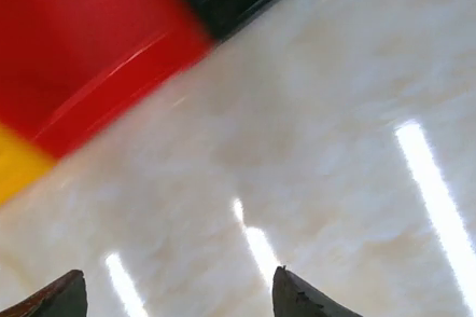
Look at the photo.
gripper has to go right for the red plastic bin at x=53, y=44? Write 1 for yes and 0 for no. 0
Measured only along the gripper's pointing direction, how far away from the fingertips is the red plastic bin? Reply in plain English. About 20 cm.
